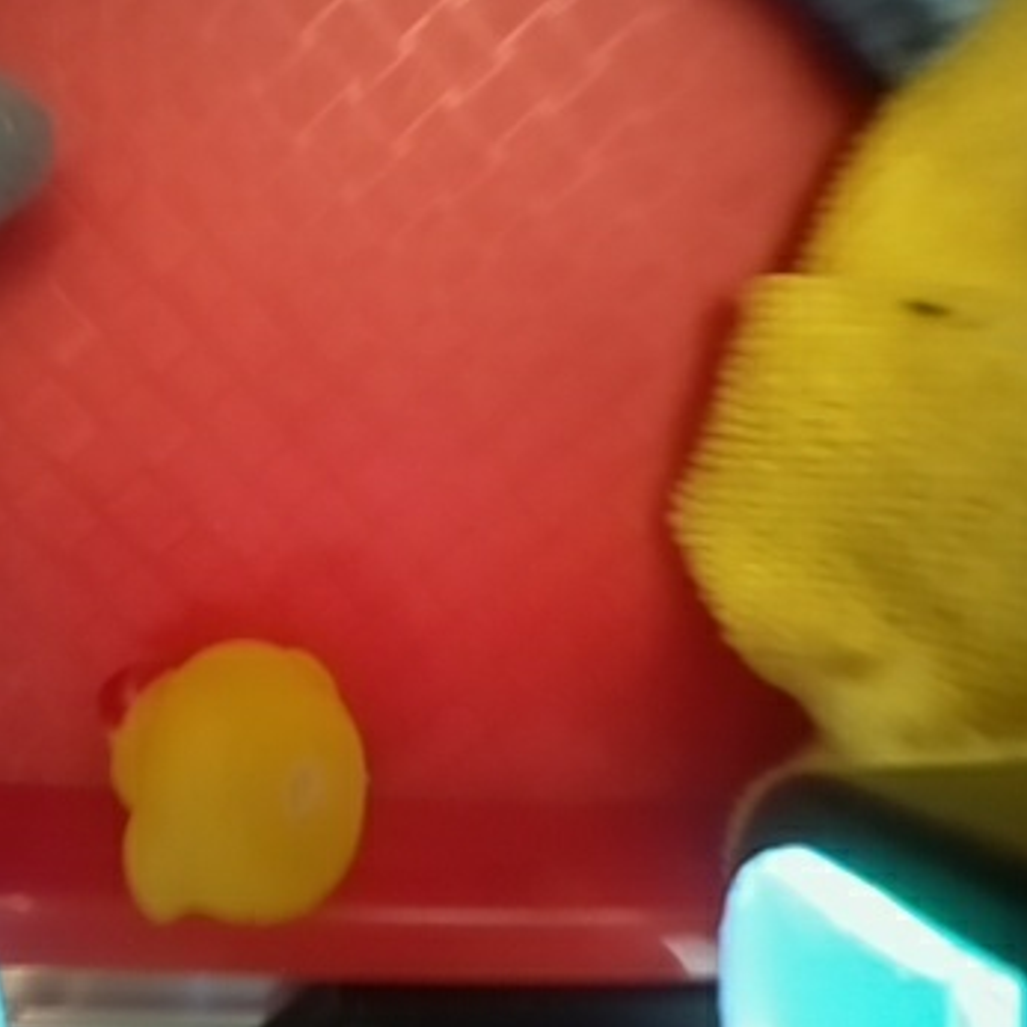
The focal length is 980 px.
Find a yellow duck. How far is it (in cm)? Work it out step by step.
Location: (241, 779)
Opposite edges: (222, 644), (259, 923)
Size in pixels = sqrt((259 - 222)**2 + (923 - 644)**2) = 281 px
True size ~ 3.2 cm
Distance from the camera = focal length * true size / size in pixels = 980 * 3.2 / 281 = 11.2 cm
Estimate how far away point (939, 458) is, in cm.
10.4
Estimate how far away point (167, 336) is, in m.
0.12
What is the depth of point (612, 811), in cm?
13.7
